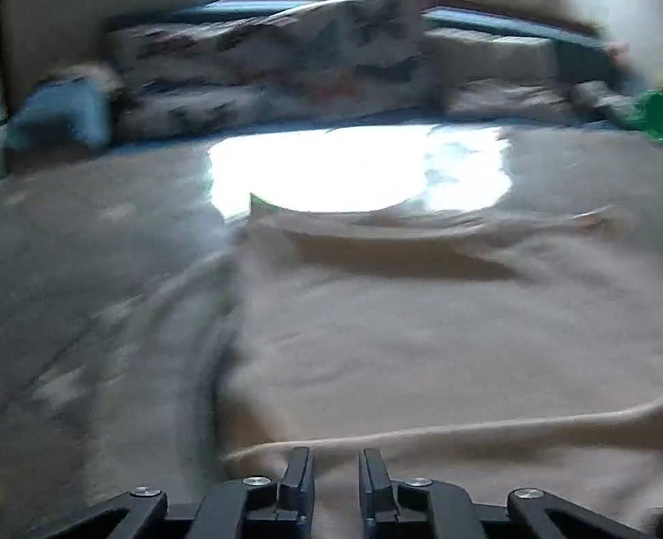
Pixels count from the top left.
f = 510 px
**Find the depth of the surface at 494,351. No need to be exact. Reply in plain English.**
Its depth is about 246 millimetres.

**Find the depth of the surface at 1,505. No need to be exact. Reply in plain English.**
Its depth is about 152 millimetres.

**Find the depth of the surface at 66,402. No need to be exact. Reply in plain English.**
Its depth is about 200 millimetres.

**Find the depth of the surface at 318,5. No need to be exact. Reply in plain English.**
Its depth is about 1625 millimetres.

